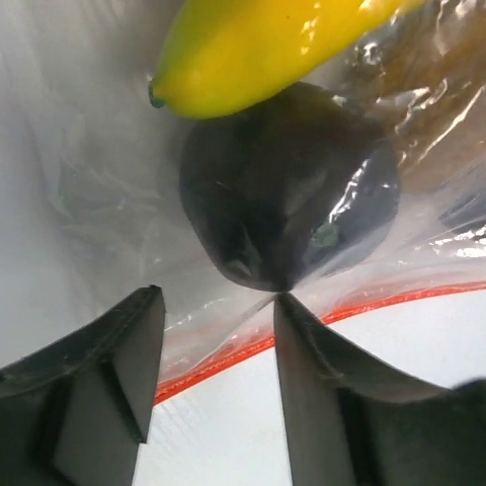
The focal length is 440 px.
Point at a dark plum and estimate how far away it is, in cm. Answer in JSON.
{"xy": [292, 186], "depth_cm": 11.0}
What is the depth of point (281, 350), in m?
0.126
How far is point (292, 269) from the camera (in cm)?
11.6
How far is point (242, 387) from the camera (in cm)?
22.0
